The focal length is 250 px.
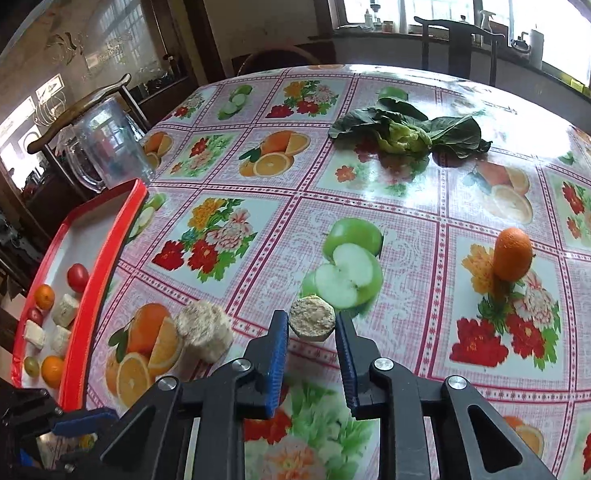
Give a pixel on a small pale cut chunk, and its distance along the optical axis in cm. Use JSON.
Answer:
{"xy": [311, 322], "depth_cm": 11.6}

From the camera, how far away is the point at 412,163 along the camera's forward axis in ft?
0.702

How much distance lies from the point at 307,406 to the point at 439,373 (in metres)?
0.075

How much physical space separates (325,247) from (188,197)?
17.7 centimetres

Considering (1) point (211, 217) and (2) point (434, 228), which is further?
(1) point (211, 217)

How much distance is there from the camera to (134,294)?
7.27 inches

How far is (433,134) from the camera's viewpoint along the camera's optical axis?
0.716ft

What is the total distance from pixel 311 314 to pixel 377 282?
55mm

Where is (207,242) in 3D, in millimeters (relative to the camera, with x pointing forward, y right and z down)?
(204, -76, 1)

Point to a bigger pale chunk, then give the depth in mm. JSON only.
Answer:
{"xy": [205, 331], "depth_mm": 122}

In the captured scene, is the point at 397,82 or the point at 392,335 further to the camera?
the point at 397,82

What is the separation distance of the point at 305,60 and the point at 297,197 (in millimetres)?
1531

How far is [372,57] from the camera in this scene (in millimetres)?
1083

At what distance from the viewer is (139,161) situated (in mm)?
296

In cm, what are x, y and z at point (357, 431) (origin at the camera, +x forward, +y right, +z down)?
(9.4, 3.0, 9.6)

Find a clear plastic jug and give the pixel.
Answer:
(106, 146)

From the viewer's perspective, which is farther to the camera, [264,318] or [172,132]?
[172,132]

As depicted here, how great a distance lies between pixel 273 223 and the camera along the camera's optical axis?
0.661ft

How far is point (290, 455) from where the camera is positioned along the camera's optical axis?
0.092m

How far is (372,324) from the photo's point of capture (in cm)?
13.2

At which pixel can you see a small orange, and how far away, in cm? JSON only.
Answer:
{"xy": [512, 254], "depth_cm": 11.0}
